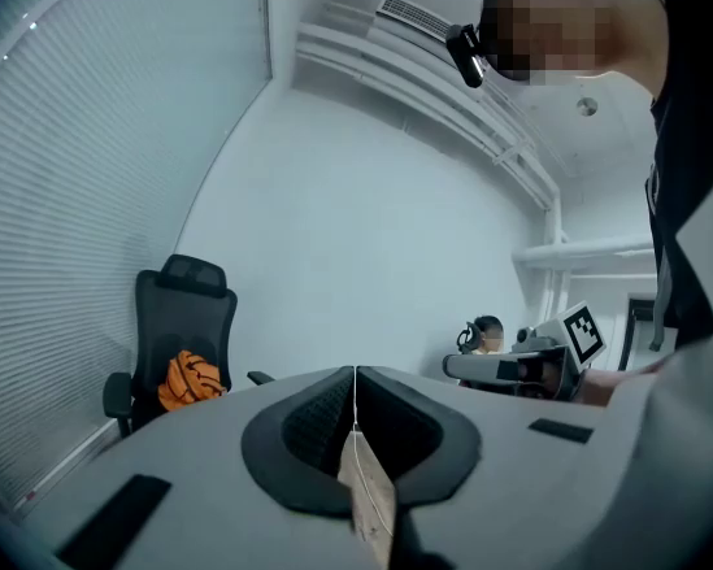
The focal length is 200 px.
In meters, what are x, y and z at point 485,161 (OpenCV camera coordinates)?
(1.564, -1.461, 1.855)

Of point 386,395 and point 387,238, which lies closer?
point 386,395

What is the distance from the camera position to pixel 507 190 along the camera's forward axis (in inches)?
77.22

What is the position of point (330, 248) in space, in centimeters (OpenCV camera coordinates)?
(-17.8, -24.9, 131.4)

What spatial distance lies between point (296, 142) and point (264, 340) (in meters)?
1.465

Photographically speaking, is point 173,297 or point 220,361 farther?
point 220,361

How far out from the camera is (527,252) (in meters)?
1.871

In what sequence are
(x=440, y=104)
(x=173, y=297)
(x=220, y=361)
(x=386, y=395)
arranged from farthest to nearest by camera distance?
1. (x=440, y=104)
2. (x=220, y=361)
3. (x=173, y=297)
4. (x=386, y=395)

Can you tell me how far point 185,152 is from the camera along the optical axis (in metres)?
0.650

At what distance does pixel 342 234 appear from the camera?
134.4cm

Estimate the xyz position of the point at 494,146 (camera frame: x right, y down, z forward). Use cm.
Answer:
(136.1, -133.4, 141.7)

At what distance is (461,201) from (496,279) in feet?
2.939

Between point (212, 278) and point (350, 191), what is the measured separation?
109.0 cm

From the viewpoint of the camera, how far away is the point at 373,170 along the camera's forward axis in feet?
4.681

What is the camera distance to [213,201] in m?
1.057

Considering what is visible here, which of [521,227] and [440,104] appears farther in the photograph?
[521,227]

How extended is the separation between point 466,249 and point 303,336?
160.7cm

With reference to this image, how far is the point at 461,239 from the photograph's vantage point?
1.677 meters

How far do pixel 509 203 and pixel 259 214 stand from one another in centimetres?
273.6

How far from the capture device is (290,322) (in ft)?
4.005

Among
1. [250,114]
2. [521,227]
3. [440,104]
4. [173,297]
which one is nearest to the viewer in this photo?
[173,297]

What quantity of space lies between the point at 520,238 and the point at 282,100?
2975 mm

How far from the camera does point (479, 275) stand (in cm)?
174.2
